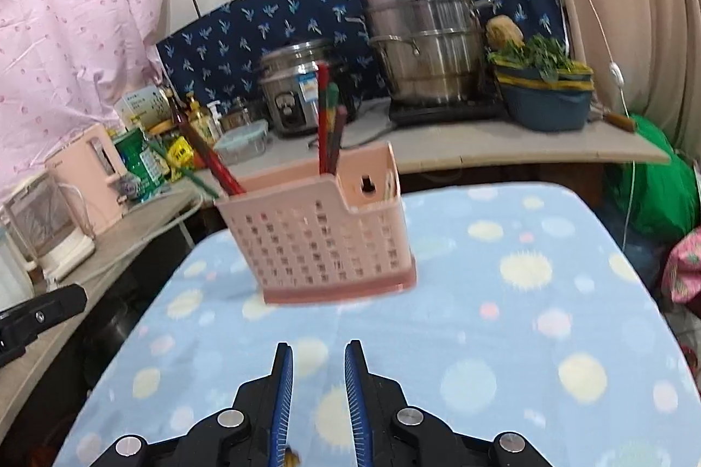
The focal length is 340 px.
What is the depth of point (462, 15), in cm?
52.3
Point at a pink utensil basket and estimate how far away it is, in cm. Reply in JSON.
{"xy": [316, 238], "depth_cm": 33.5}
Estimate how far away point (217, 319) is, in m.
0.419
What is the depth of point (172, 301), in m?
0.492
